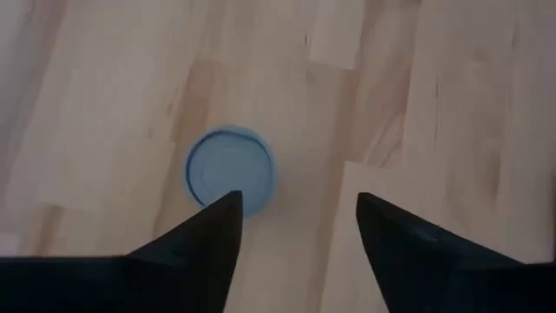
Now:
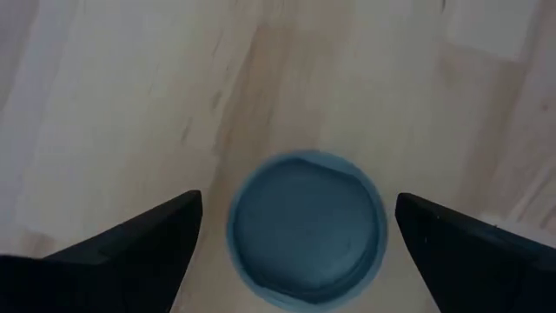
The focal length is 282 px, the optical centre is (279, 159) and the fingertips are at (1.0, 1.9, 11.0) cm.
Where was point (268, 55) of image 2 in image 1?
[201, 78]
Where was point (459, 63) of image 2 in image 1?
[318, 73]
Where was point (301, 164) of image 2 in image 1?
[225, 133]
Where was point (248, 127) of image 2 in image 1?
[192, 122]
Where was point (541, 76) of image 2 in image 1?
[367, 77]
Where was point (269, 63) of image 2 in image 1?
[202, 83]
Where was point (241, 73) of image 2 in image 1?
[185, 91]
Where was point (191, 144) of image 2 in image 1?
[155, 137]
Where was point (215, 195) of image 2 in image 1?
[174, 166]
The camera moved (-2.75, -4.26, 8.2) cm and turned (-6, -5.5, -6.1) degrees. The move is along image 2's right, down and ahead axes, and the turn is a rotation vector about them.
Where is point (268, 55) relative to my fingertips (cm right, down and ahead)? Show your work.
Match in image 1: (201, 78)
Lens distortion: small
Corrected for the turn = (201, 78) rotated by (6, 5.5, 6.1) degrees = (238, 40)
Parallax in x = 238 - 268 = -30 px
Pixels from centre = 238 - 279 = -41 px
Depth = (focal length * move right - pixels from centre * move ahead) / parallax = (282 * (-2.75) - (-41) * 8.2) / (-30) = (-775.5 - (-336.2)) / (-30) = -439.3 / (-30) = 14.6 cm
Right of the camera = (x - centre x) * depth / focal length = (268 - 279) * 14.6 / 282 = -0.6 cm
Down from the camera = (y - centre y) * depth / focal length = (55 - 159) * 14.6 / 282 = -5.4 cm
From the fingertips = (right, down, depth) - fingertips = (-0.6, -5.4, 14.6) - (1.0, 1.9, 11.0) = (-1.6, -7.3, 3.6) cm
Between the fingers? no
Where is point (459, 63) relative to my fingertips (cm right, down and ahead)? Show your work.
Match in image 1: (318, 73)
Lens distortion: small
Corrected for the turn = (318, 73) rotated by (6, 5.5, 6.1) degrees = (359, 44)
Parallax in x = 359 - 459 = -100 px
Pixels from centre = 359 - 279 = 80 px
Depth = (focal length * move right - pixels from centre * move ahead) / parallax = (282 * (-2.75) - 80 * 8.2) / (-100) = (-775.5 - 656) / (-100) = -1431.5 / (-100) = 14.3 cm
Right of the camera = (x - centre x) * depth / focal length = (459 - 279) * 14.3 / 282 = 9.1 cm
Down from the camera = (y - centre y) * depth / focal length = (63 - 159) * 14.3 / 282 = -4.9 cm
From the fingertips = (right, down, depth) - fingertips = (9.1, -4.9, 14.3) - (1.0, 1.9, 11.0) = (8.1, -6.8, 3.3) cm
Between the fingers? no
